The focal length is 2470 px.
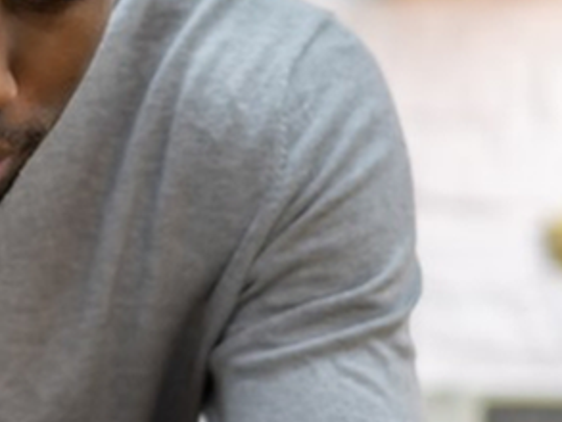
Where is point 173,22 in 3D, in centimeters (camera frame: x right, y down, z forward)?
(-7, -12, 156)

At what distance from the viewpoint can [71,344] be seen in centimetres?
151

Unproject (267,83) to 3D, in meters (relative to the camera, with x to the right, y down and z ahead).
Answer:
(-0.01, -0.08, 1.53)

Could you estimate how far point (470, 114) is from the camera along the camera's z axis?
121 inches

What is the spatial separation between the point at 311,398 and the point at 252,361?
52 mm

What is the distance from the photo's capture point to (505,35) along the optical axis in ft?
10.1

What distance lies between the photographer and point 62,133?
1527mm

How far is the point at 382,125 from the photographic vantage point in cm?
154

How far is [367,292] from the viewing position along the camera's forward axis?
1.46 m

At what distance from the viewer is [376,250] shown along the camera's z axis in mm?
1487

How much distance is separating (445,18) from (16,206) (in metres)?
1.61

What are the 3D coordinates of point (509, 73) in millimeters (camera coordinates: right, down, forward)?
(280, -168, 3072)

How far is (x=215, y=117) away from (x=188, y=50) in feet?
0.17

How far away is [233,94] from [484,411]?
114 centimetres

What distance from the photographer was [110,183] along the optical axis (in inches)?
60.5

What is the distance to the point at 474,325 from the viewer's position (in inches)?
120
